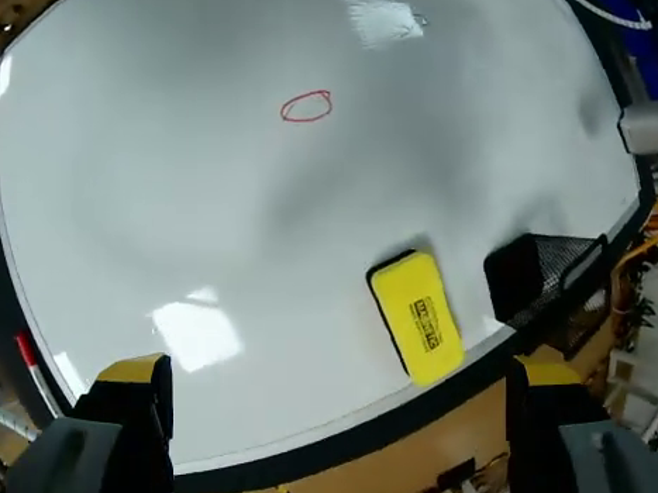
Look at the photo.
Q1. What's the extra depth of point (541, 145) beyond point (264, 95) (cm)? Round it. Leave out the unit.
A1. 4

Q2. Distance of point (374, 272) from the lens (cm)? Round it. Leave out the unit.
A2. 23

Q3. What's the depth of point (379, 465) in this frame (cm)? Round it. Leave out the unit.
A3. 114

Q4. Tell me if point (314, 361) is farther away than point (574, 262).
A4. Yes

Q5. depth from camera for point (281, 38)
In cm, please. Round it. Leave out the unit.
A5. 21

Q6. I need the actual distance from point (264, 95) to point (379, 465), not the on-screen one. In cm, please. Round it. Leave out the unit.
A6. 154

